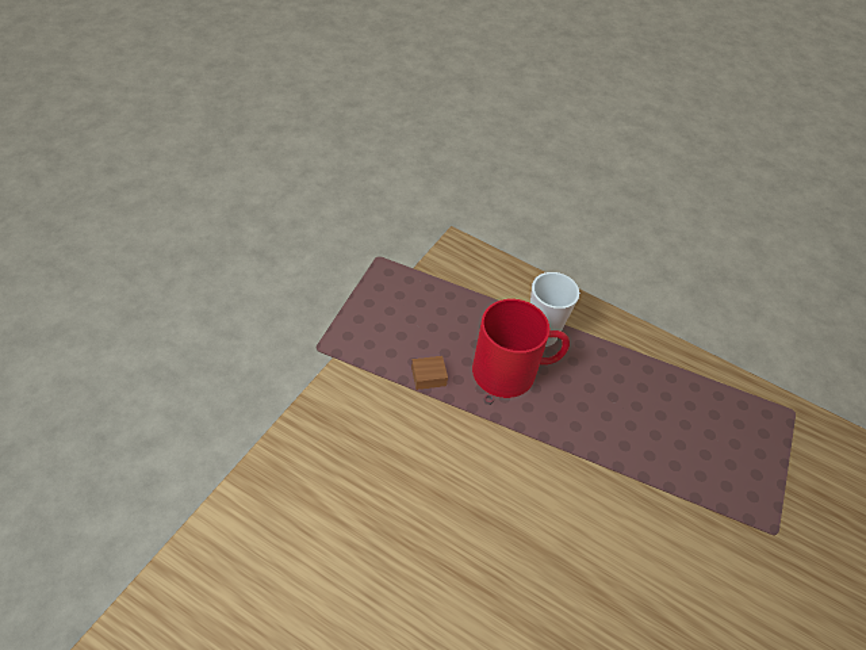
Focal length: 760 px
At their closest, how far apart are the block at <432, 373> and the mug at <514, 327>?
Around 1.6 in
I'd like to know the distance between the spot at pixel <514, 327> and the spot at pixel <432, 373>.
Around 5.3 in
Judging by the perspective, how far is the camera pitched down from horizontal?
Around 52 deg
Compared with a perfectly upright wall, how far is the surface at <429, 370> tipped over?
Around 90 deg
